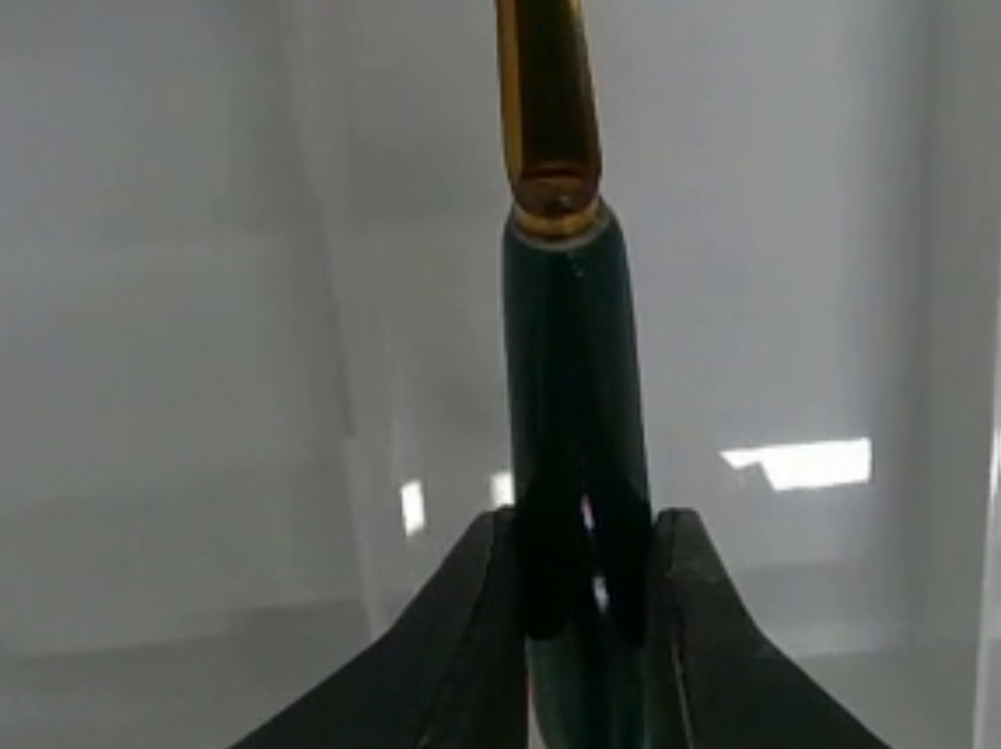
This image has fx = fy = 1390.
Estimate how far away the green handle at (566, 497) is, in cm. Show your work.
Physical size ≈ 1.3 cm
Endpoints: (517, 500), (650, 493)
Size in the image = √((650 − 517)² + (500 − 493)²) = 133 px
Distance from the camera = focal length × physical size ÷ size in the image = 1390 × 1.3 ÷ 133 = 13.6 cm
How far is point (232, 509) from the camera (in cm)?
20.0
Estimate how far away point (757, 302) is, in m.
0.195
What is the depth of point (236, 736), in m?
0.215
